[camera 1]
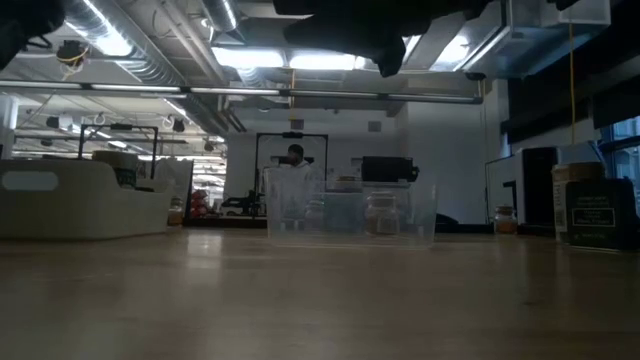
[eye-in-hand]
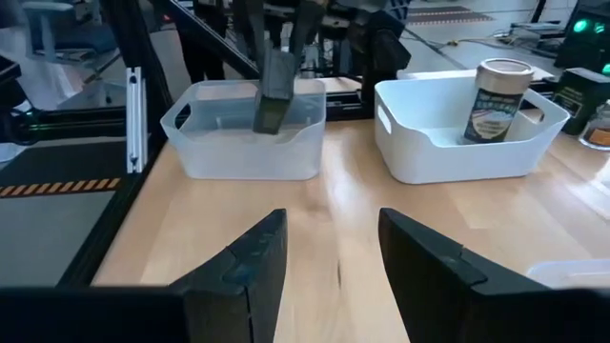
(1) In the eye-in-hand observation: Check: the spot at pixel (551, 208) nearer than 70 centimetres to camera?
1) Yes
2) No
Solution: 1
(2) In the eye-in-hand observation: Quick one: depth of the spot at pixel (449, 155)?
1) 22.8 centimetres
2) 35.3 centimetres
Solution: 2
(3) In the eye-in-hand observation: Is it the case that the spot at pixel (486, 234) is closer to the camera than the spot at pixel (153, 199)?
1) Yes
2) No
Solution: 1
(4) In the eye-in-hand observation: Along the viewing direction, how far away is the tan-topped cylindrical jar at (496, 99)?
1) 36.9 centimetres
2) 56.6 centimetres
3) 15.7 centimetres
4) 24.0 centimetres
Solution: 1
